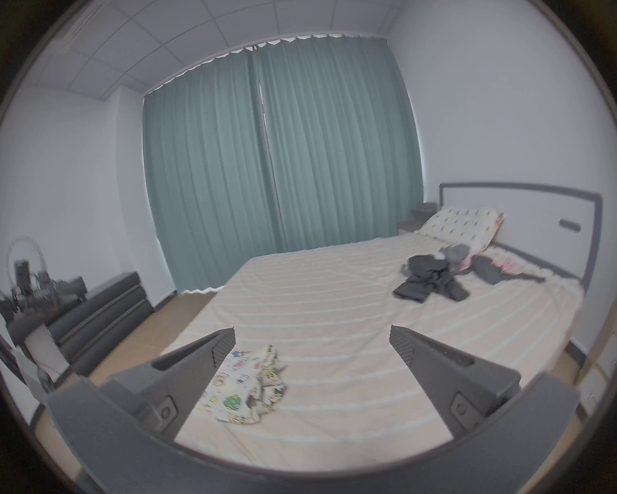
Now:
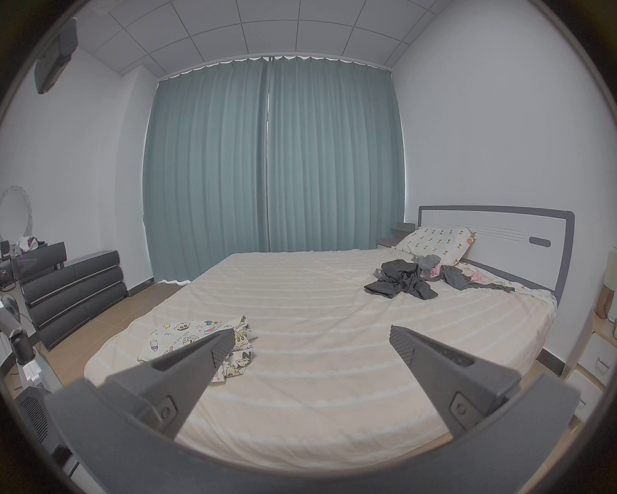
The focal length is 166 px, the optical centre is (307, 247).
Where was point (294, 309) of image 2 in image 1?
[321, 327]
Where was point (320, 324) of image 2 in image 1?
[349, 344]
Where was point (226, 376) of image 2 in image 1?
[260, 415]
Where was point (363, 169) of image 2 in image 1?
[374, 149]
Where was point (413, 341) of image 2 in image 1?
on the gripper
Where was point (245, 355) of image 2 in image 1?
[277, 391]
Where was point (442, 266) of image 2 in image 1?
[472, 257]
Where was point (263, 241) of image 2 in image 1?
[280, 240]
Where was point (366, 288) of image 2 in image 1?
[395, 292]
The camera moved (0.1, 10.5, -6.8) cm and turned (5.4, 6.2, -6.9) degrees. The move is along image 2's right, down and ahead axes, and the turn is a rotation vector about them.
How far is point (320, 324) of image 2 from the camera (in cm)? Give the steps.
In image 1: (349, 344)
Lens distortion: too large to triangulate
Depth by eye ~ 51.7 cm
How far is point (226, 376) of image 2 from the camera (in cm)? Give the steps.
In image 1: (260, 415)
Lens distortion: too large to triangulate
Depth by eye ~ 29.5 cm
